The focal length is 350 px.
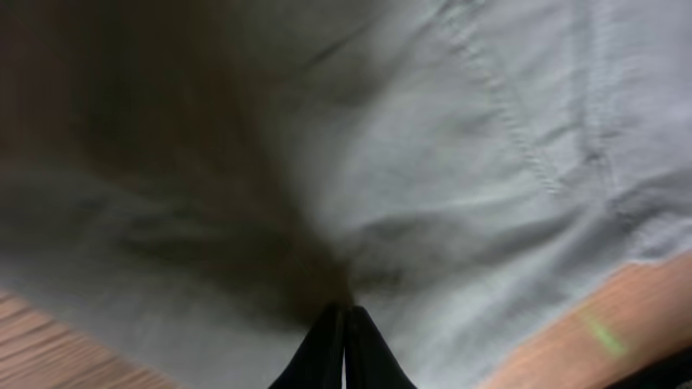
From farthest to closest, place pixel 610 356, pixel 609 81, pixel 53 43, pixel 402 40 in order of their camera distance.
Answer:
pixel 610 356 → pixel 609 81 → pixel 402 40 → pixel 53 43

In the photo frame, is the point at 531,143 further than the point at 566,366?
No

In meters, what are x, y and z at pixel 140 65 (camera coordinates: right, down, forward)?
(-0.046, -0.029, 0.078)

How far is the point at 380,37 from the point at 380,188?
0.146 feet

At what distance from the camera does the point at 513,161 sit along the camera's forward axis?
0.123 metres

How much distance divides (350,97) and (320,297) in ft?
0.230

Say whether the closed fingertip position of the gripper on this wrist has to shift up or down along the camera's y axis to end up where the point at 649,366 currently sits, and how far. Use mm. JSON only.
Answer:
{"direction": "down", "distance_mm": 108}

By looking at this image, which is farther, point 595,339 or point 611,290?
point 595,339

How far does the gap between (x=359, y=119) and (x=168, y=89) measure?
0.161 feet

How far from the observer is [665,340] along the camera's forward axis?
0.872 feet

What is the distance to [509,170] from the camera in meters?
0.124

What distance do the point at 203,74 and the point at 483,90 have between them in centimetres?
8.0

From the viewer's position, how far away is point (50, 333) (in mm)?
102

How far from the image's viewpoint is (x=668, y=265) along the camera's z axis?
0.201 metres

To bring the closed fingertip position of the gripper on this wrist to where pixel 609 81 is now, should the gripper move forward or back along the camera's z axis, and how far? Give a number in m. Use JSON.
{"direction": "forward", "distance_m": 0.023}

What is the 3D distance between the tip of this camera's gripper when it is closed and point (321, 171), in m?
0.042

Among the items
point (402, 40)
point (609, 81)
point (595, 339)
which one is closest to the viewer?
point (402, 40)

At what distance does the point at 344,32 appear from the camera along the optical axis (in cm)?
8.7

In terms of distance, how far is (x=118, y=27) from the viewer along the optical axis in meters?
0.073

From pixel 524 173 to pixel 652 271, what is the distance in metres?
0.141

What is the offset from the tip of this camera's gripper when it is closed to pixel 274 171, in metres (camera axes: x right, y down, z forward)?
(-0.020, -0.041, 0.004)

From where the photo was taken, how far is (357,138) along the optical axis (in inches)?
4.03

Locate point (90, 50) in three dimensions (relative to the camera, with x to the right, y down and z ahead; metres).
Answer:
(-0.055, -0.031, 0.074)

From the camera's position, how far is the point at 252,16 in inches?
3.14

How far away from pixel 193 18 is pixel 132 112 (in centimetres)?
2.6

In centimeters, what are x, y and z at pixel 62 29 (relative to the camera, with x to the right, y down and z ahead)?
(-5.8, -3.4, 7.1)
